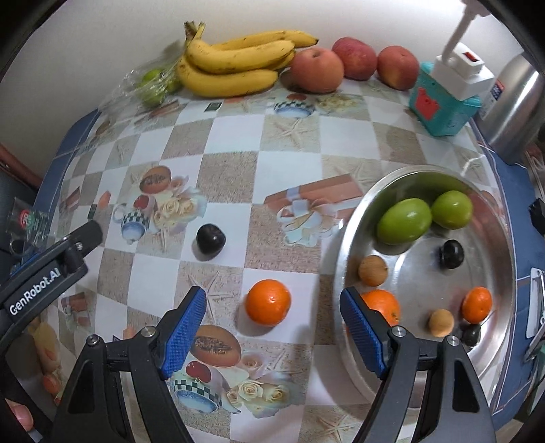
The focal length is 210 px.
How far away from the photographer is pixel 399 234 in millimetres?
148

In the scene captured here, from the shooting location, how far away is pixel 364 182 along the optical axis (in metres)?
0.19

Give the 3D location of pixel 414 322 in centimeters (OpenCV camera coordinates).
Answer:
(13.0, 8.0, 14.6)

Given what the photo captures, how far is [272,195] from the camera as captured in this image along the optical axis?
0.642 feet

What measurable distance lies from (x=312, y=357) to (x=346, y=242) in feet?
0.33

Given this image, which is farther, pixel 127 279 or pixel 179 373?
pixel 127 279

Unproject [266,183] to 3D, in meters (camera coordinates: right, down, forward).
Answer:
(-0.005, -0.050, 0.200)

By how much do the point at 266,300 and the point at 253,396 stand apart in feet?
0.33

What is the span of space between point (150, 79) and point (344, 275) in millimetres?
465

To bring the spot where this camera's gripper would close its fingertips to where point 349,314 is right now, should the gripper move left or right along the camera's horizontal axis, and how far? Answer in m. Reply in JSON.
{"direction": "right", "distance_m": 0.039}

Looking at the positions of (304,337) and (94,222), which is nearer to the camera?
(94,222)

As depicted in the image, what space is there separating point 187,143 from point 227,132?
0.179 feet

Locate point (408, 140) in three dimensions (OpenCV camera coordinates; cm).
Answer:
(16.8, -11.5, 19.7)

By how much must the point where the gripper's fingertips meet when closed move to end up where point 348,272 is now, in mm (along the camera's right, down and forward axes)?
(56, -9, 16)

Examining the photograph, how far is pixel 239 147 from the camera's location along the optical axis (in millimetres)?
216

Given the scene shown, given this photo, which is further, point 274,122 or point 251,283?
point 274,122

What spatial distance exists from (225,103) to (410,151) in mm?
250

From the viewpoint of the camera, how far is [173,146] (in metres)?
0.23

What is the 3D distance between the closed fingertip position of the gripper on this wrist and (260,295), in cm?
1.6

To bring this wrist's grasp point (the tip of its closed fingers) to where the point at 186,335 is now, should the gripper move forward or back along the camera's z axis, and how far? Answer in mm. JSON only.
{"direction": "back", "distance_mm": 48}

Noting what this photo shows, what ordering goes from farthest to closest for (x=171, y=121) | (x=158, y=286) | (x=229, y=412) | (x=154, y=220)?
(x=171, y=121) > (x=154, y=220) > (x=158, y=286) > (x=229, y=412)

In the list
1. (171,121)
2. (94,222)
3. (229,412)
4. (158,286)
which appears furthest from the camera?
(171,121)

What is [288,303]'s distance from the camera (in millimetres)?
147

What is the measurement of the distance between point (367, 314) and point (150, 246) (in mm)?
212

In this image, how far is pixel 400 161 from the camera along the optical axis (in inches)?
7.47

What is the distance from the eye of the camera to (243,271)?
7.10 inches

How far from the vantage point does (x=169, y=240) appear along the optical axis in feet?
0.65
